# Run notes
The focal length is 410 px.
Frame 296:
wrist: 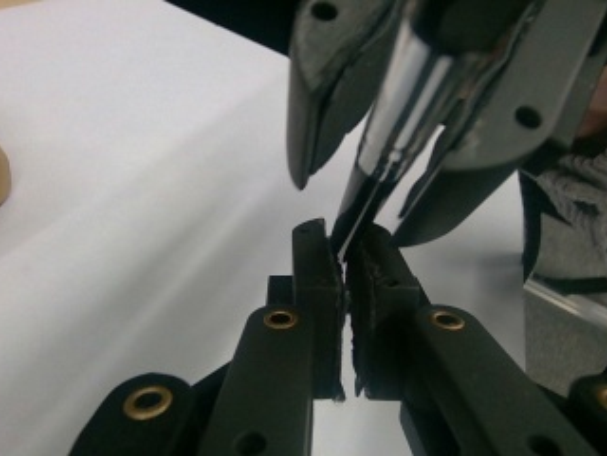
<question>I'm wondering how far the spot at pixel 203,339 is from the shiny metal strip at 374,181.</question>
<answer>approx. 16 centimeters</answer>
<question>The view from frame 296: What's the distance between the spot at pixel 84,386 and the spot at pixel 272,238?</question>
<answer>approx. 13 centimeters</answer>
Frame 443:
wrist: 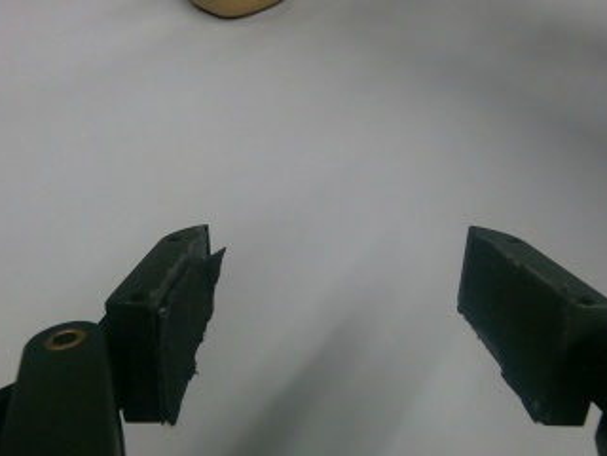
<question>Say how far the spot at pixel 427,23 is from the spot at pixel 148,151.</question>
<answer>approx. 22 centimeters</answer>
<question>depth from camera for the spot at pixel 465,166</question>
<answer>approx. 22 centimeters</answer>
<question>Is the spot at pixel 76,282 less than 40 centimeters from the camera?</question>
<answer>yes</answer>
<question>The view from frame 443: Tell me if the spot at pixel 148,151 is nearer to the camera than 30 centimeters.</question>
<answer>yes</answer>
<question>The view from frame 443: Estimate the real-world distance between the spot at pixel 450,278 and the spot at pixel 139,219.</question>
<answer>approx. 14 centimeters</answer>
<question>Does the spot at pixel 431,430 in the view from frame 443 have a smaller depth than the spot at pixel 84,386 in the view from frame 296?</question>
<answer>yes</answer>
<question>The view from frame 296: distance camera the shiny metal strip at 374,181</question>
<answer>approx. 8 centimeters</answer>
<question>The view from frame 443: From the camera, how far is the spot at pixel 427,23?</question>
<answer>approx. 30 centimeters</answer>
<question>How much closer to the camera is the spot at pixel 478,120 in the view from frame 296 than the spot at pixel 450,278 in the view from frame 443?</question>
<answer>9 centimeters</answer>
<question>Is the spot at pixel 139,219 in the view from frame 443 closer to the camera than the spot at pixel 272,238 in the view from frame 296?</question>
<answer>yes</answer>
